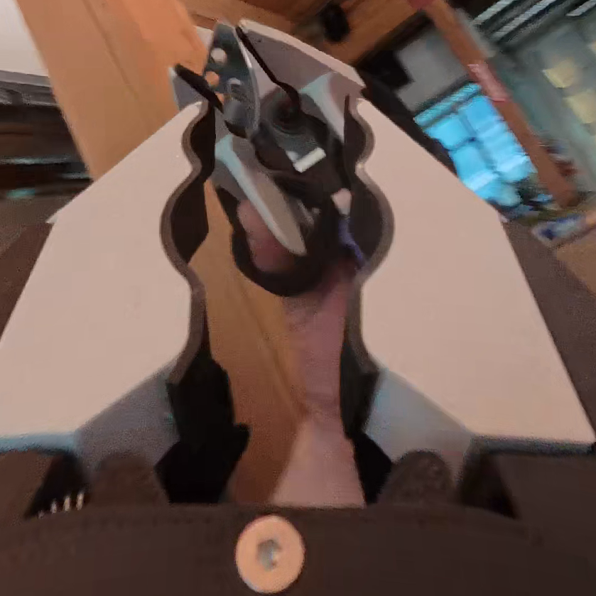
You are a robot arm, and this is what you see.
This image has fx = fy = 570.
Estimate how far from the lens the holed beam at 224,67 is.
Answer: Roughly 0.167 m
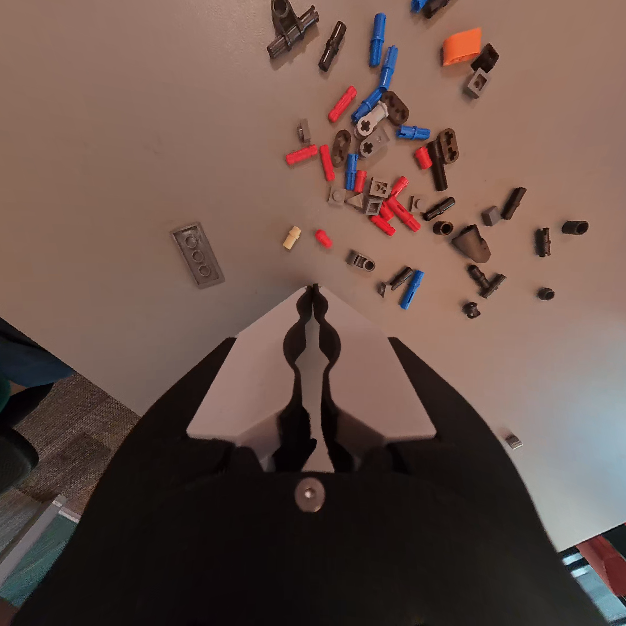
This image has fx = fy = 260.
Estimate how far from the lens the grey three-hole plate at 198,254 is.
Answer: Roughly 0.144 m
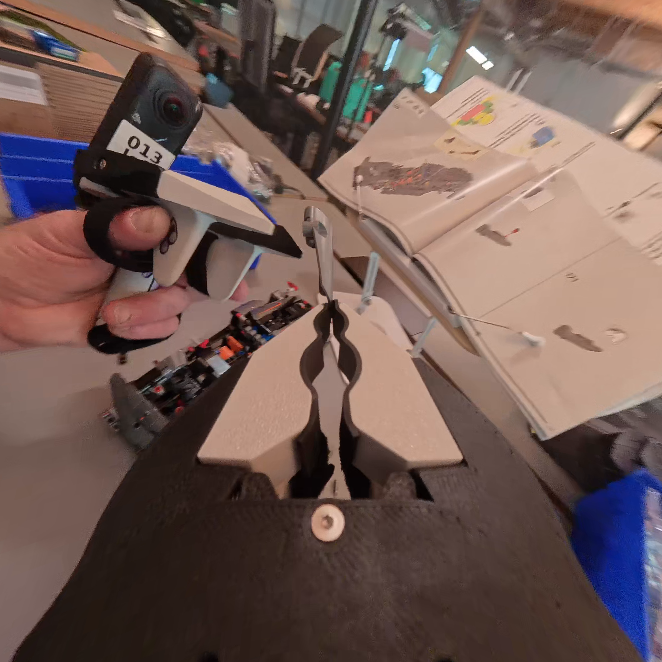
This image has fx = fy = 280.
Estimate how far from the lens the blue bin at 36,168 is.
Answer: Roughly 0.381 m
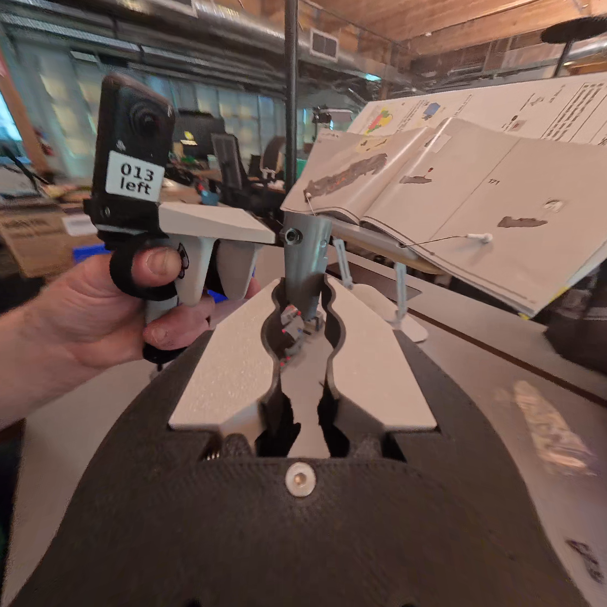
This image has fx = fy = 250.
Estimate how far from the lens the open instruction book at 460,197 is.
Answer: Roughly 0.324 m
